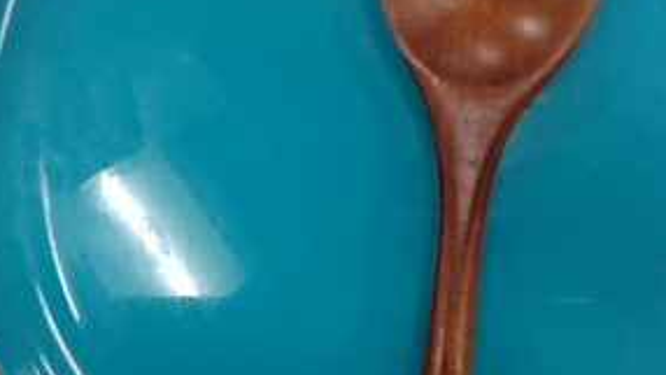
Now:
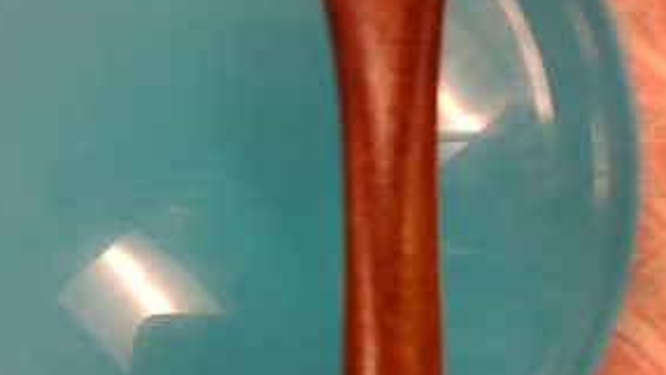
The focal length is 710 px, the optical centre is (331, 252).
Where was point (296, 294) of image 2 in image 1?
[514, 285]
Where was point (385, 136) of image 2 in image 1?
moved
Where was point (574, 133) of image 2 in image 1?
out of view
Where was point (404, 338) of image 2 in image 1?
moved
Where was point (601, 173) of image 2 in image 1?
out of view
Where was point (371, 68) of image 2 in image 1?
moved
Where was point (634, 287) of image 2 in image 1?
out of view
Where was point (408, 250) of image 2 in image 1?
moved
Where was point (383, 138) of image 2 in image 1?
moved
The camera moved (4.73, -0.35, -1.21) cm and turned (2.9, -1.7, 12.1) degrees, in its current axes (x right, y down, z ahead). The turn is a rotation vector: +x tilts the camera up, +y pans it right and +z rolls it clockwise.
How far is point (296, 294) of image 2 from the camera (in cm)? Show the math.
Match in image 1: (514, 285)
Lens distortion: small
Without the rotation = (514, 285) rotated by (-2.9, 1.7, -12.1) degrees = (544, 279)
Shift in x = 544 - 296 = 248 px
Pixels from centre = 544 - 331 = 213 px
Depth = (focal length · move right - pixels from centre · move ahead) / shift = (710 · 4.73 - 213 · (-1.21)) / 248 = (3358.3 - (-257.73)) / 248 = 3616.03 / 248 = 14.6 cm
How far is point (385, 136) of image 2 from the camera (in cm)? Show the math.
Match in image 1: it moved, so can't triangulate
Estimated depth ≈ 8.0 cm
